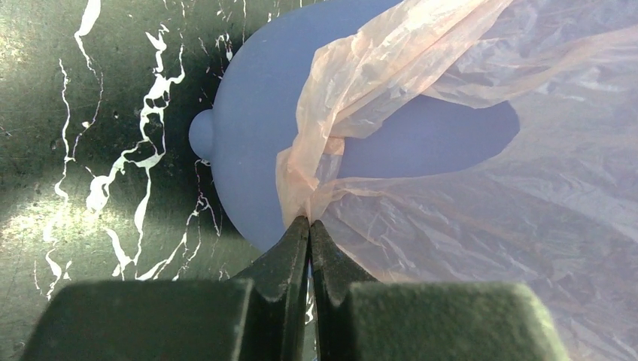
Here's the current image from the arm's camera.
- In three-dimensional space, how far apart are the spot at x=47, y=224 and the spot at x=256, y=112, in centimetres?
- roughly 12.2 centimetres
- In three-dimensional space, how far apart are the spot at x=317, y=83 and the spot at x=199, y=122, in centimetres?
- roughly 11.9 centimetres
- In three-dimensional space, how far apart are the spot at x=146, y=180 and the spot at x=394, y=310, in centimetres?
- roughly 20.5 centimetres
